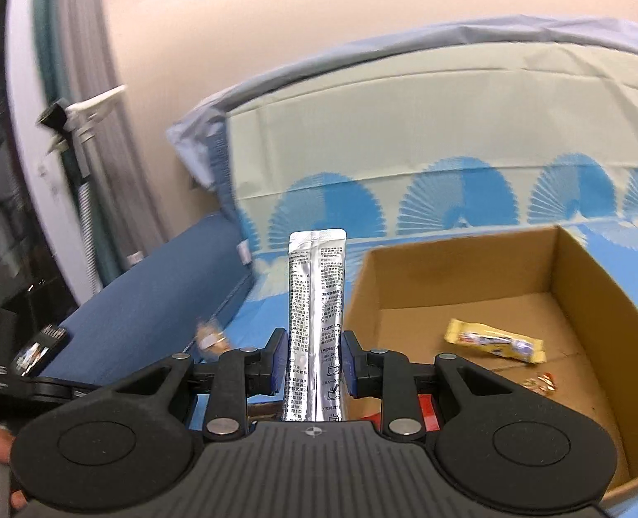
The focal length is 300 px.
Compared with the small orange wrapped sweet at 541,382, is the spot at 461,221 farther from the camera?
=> Yes.
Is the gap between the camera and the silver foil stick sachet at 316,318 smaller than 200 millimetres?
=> Yes.
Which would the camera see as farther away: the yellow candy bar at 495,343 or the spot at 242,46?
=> spot at 242,46
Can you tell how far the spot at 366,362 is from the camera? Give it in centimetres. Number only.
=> 9.7
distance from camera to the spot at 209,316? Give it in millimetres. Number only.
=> 546
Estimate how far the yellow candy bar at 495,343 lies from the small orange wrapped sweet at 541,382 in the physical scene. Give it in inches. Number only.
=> 2.9
